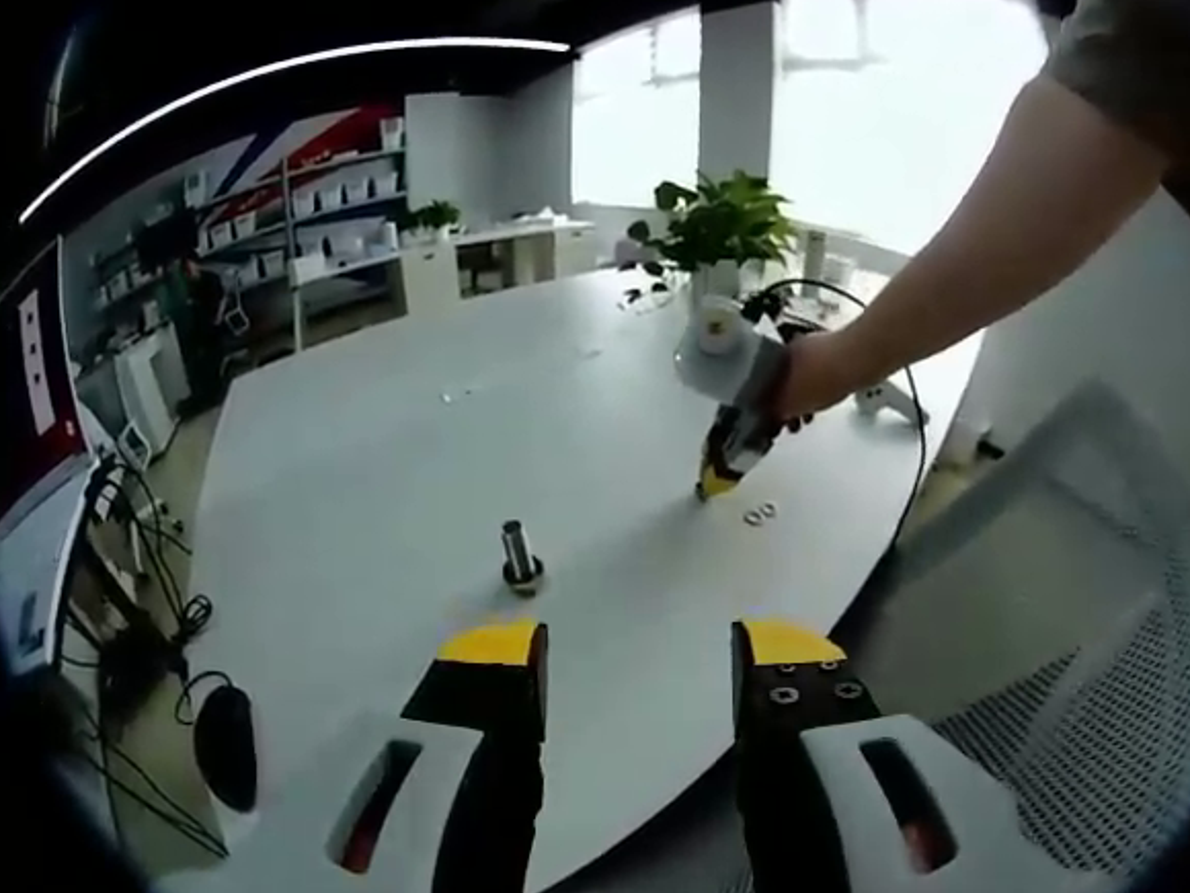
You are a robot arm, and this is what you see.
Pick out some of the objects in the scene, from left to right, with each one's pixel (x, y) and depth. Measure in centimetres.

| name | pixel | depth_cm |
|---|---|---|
| white shelf | [327, 267] | 222.5 |
| white cabinet | [429, 284] | 276.7 |
| green potted plant | [433, 220] | 301.2 |
| metal cylinder | [520, 567] | 32.2 |
| white cabinet | [575, 249] | 338.8 |
| green potted plant | [715, 228] | 94.4 |
| metal cylinder | [815, 241] | 115.4 |

